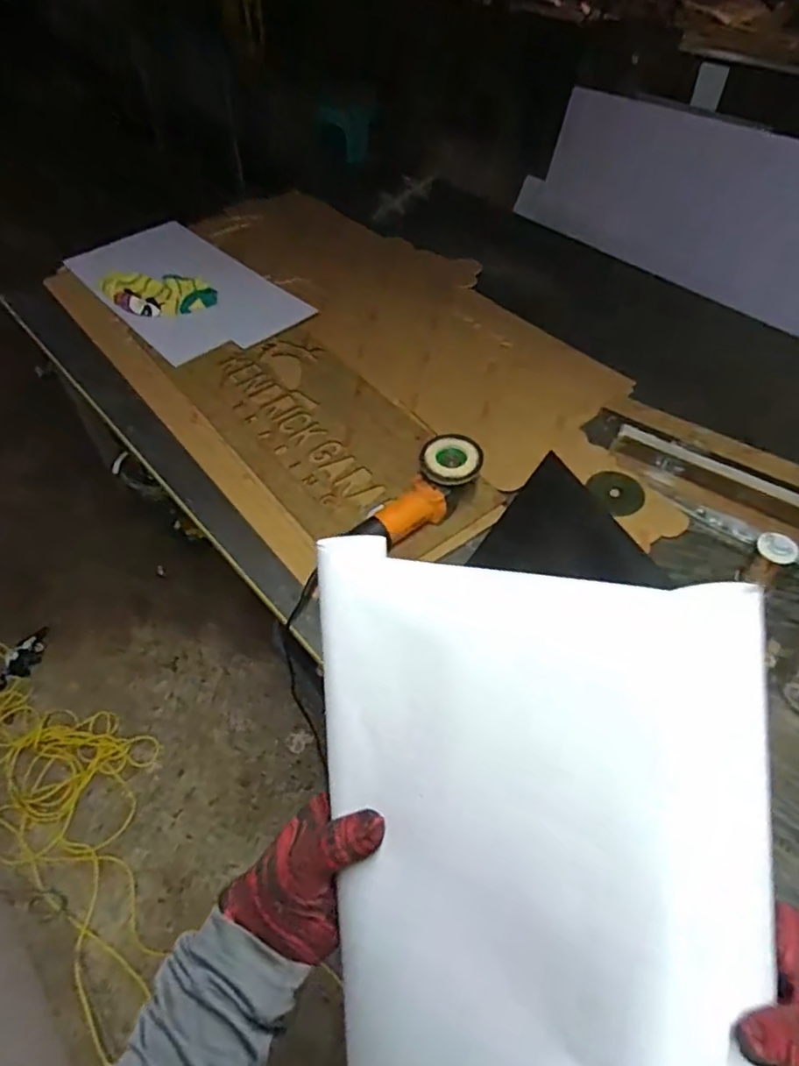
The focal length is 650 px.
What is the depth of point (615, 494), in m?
1.082
